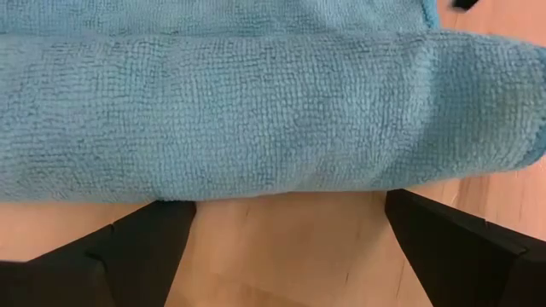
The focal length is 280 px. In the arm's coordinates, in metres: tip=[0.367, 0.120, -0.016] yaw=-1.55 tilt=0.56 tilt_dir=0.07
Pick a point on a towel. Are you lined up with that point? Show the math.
Towel: at (147, 118)
Where the gripper would land: (299, 201)
Gap right in the picture: about -0.046 m
Gap up in the picture: about 0.022 m
Picture right, in the arm's axes = (cos(yaw), sin(yaw)) = (cos(-1.55), sin(-1.55)) = (0.021, -1.000)
Picture up, in the arm's axes = (-sin(yaw), cos(yaw)) = (1.000, 0.021)
Move = gap right * picture right + gap up * picture up = -0.046 * (0.021, -1.000) + 0.022 * (1.000, 0.021) = (0.021, 0.046) m
New position = tip + move = (0.367, 0.120) + (0.021, 0.046) = (0.388, 0.166) m
Length of the move = sqrt(0.021^2 + 0.046^2) = 0.051 m
Lined up (within 0.02 m)? 0.051 >= 0.02, so no
